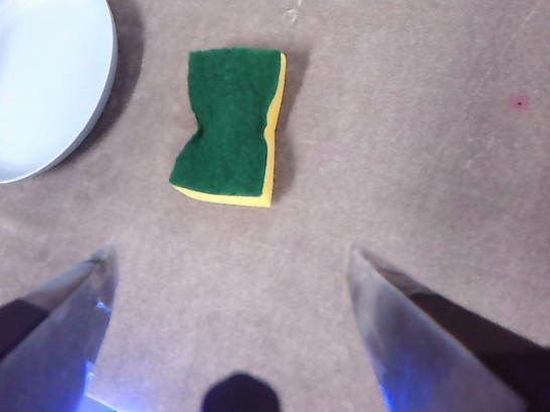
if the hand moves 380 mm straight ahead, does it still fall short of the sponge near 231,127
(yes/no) No.
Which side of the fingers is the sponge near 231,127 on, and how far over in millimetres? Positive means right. -1
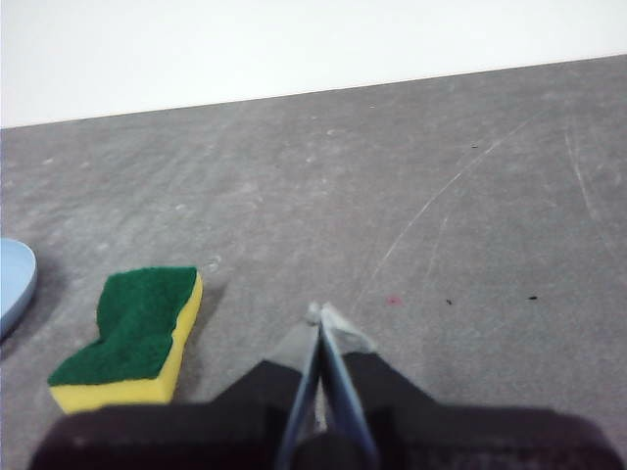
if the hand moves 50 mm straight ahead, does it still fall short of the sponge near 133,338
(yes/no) Yes.
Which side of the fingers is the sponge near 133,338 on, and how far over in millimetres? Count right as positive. -114
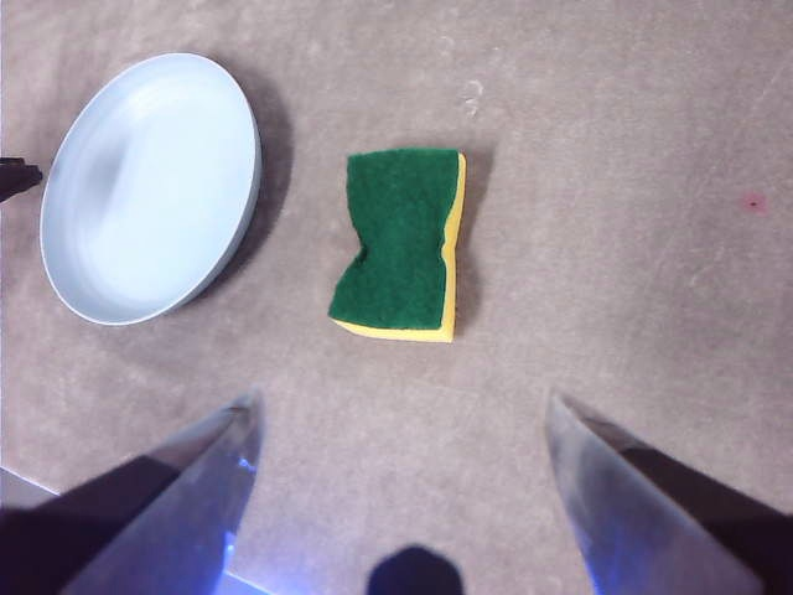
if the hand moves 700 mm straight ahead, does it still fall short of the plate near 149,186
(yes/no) No.
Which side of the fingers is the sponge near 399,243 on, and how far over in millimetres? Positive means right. -3
